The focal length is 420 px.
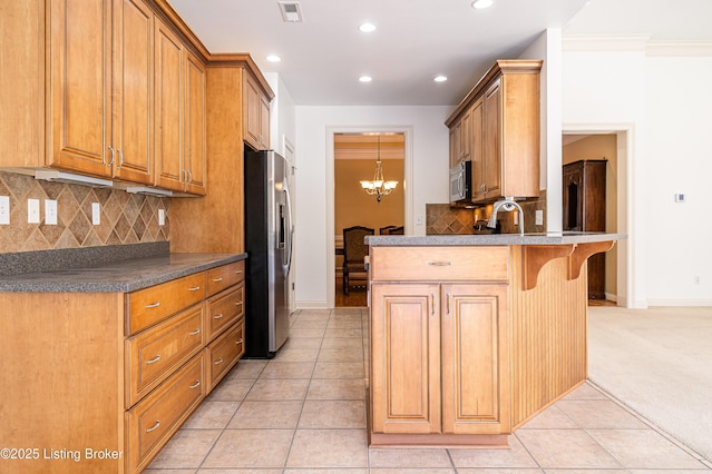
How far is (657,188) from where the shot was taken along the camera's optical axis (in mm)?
5076

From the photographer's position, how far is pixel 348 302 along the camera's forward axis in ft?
19.6

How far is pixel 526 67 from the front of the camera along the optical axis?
3541mm

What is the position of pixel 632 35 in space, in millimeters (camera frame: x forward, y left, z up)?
(4550, -2967, 2171)

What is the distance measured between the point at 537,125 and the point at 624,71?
195 centimetres

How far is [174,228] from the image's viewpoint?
3.34m

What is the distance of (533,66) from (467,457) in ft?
10.1

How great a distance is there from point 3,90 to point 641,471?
293cm

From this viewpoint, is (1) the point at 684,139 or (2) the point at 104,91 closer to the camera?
(2) the point at 104,91

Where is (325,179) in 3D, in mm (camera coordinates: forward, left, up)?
(5426, 385, 735)

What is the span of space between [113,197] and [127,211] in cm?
18

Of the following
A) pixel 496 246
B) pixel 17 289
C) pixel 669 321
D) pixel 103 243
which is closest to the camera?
pixel 17 289

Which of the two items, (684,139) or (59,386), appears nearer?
(59,386)

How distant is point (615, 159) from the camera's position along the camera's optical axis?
5.53 meters

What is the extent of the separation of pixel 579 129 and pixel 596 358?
8.58 feet

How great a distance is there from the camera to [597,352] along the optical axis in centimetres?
339

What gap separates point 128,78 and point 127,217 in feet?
3.05

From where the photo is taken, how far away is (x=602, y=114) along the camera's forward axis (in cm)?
467

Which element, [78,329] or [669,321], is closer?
[78,329]

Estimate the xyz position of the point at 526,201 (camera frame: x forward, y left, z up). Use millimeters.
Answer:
(3807, -1533, 315)

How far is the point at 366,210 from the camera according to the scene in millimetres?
9743

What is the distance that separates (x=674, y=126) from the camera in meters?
5.06

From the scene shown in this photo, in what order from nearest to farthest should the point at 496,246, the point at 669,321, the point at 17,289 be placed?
the point at 17,289
the point at 496,246
the point at 669,321
